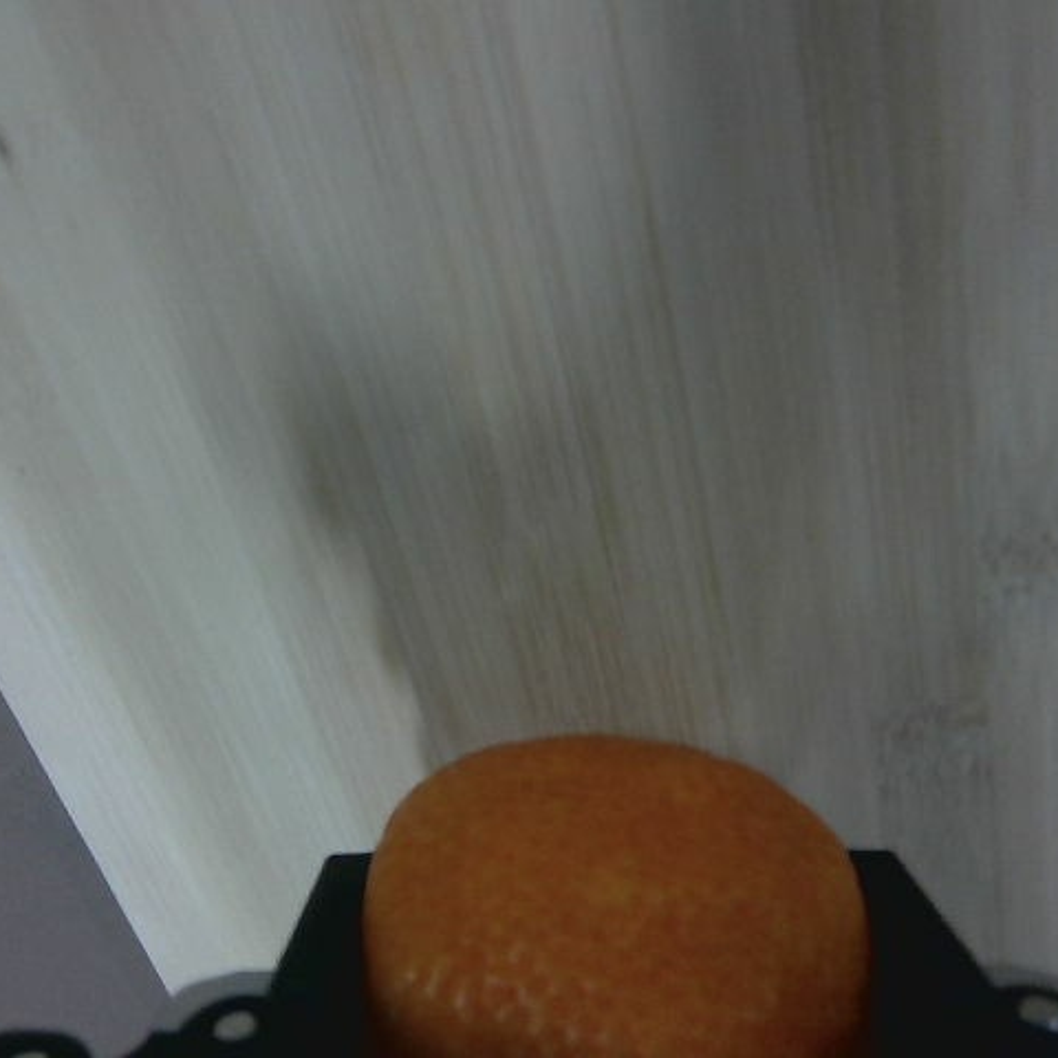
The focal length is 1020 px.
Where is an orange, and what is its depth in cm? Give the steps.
Pixel: (589, 893)
Endpoints: (366, 897), (860, 897)
Span in the image = 860 - 366 = 494 px
Real span ≈ 6.6 cm
Depth = focal length · real span / span in the image = 1020 · 6.6 / 494 = 13.6 cm
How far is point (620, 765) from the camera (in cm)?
15.9
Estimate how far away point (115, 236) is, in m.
0.144
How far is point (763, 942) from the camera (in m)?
0.122
